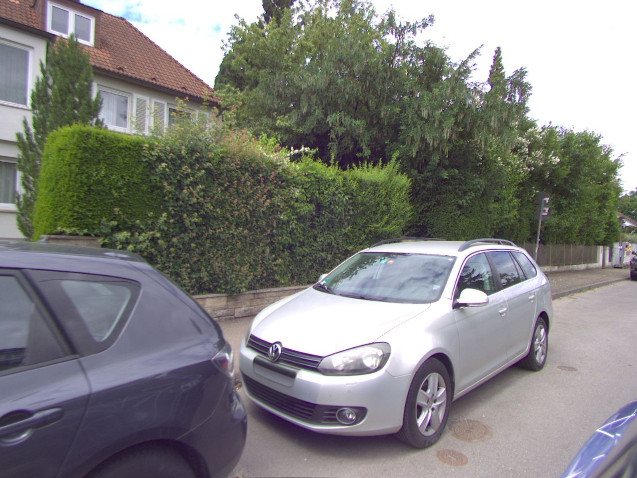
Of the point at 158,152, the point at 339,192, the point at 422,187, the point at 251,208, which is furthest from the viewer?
the point at 422,187

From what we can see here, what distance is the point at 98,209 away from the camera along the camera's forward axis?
15.5 feet

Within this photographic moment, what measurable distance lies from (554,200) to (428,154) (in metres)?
7.65

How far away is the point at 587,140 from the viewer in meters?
15.5

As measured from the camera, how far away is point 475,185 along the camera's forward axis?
10738mm

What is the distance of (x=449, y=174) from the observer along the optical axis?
32.5 feet

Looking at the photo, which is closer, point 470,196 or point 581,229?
point 470,196

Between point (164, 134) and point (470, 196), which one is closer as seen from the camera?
point (164, 134)

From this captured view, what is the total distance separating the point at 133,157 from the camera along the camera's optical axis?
4.94m

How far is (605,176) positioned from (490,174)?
9389 millimetres

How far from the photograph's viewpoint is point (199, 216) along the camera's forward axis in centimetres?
572

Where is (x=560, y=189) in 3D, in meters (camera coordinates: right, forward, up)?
(9.53, 16.34, 1.91)

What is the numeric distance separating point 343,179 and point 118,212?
4.14 meters

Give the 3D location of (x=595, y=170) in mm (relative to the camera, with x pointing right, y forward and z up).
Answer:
(11313, 17022, 2716)

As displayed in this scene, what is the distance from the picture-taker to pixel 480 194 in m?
11.1

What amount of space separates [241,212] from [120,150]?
6.44ft

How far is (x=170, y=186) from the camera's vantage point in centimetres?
526

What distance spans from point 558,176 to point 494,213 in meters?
4.81

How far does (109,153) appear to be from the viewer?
186 inches

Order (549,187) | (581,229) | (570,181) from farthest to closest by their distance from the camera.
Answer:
(581,229) → (570,181) → (549,187)

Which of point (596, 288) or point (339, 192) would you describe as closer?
point (339, 192)

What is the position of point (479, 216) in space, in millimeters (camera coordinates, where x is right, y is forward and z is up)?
(4421, 11234, 607)

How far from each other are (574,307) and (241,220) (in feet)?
25.4
